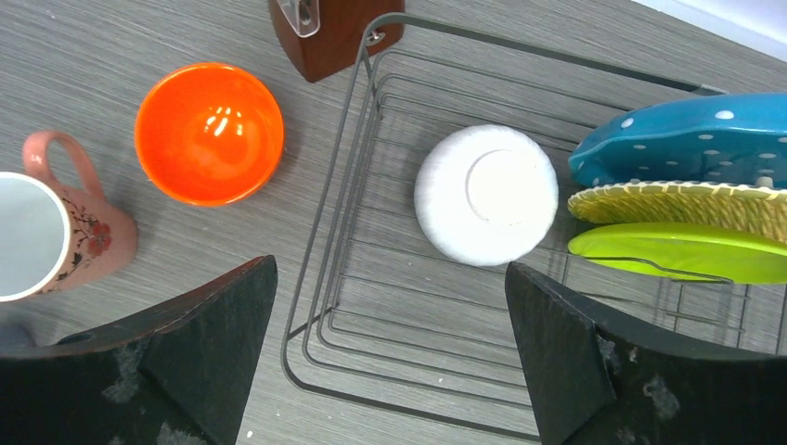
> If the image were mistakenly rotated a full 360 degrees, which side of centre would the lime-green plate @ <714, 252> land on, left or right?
Right
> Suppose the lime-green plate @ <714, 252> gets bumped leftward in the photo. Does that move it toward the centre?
Yes
